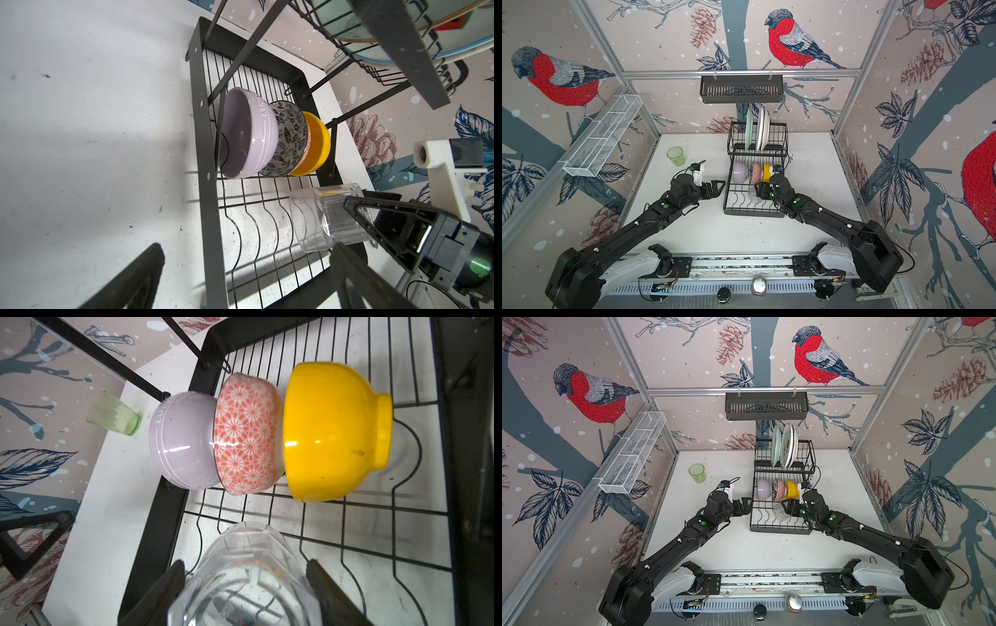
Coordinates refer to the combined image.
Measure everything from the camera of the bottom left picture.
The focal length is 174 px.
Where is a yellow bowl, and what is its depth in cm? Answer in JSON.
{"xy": [333, 431], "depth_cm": 10.4}
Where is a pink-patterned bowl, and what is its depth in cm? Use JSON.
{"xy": [245, 434], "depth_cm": 13.2}
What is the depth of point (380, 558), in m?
0.154
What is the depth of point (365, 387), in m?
0.113
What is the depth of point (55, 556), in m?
0.514
